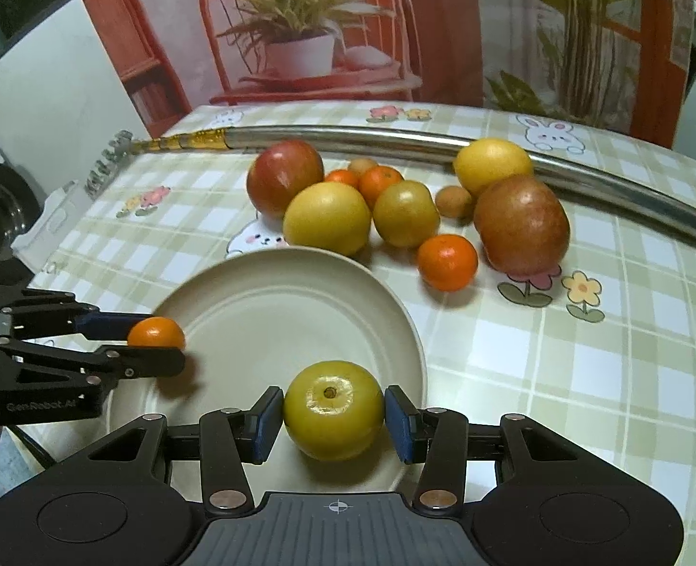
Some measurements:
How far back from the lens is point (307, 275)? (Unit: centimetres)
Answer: Its depth is about 23.5cm.
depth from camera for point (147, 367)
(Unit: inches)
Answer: Point (147, 367) sits about 6.8in away.
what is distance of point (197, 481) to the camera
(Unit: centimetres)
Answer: The depth is 15.7cm.
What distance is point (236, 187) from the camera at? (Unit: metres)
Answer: Looks like 0.352m.
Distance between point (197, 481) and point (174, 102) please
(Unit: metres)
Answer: The distance is about 0.854m.
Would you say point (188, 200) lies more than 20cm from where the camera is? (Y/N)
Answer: Y
